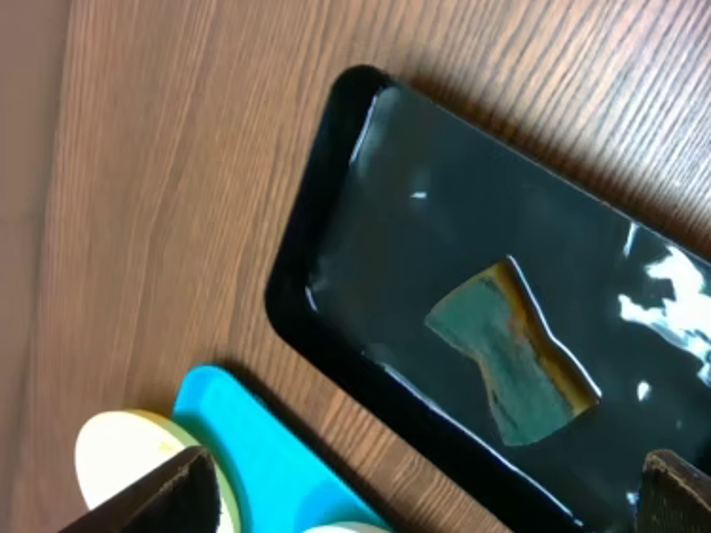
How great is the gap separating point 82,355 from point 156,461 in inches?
5.93

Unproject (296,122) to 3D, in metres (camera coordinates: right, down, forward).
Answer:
(-0.038, -0.097, 0.418)

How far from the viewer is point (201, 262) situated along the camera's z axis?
0.513m

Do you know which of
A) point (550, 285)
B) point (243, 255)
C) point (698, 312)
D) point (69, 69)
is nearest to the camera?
point (698, 312)

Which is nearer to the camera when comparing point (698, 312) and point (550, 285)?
point (698, 312)

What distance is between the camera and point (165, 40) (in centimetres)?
48.0

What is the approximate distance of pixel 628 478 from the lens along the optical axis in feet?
1.053

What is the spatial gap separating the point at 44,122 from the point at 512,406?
49.9 centimetres

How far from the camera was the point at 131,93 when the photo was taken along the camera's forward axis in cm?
51.9

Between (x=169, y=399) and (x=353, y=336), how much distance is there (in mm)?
246

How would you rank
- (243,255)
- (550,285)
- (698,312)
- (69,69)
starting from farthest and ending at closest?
(69,69)
(243,255)
(550,285)
(698,312)

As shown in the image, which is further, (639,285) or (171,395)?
(171,395)

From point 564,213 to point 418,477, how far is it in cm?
21.5

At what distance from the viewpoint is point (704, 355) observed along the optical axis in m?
0.281

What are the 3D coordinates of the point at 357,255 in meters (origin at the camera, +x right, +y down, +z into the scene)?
(0.003, -0.008, 0.404)

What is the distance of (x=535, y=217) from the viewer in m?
0.321

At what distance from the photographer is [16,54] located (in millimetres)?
541

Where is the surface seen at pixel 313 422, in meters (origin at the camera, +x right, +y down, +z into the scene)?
(-0.030, 0.118, 0.474)

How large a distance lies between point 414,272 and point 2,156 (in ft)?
1.376

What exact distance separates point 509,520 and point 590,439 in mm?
67

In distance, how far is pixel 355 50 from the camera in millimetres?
375

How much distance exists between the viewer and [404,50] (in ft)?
1.162

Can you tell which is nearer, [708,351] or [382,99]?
[708,351]
